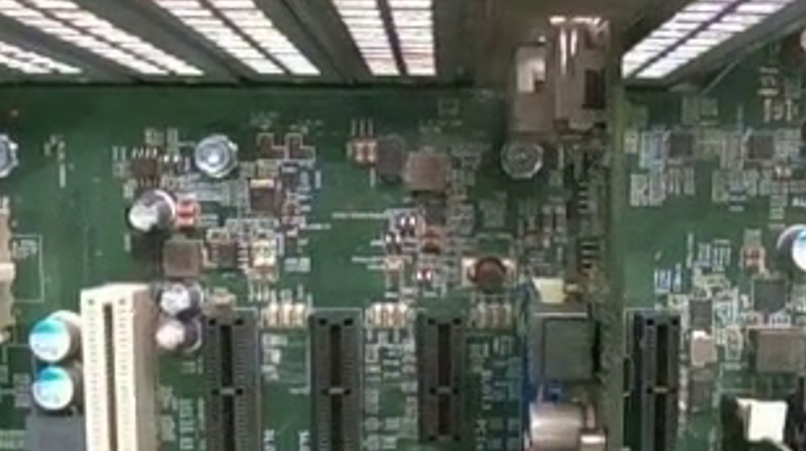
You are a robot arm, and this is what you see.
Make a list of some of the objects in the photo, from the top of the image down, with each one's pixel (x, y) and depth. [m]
- blue silver capacitor: [56, 337], 0.192 m
- black expansion slot: [439, 340], 0.191 m
- blue silver capacitor: [56, 389], 0.192 m

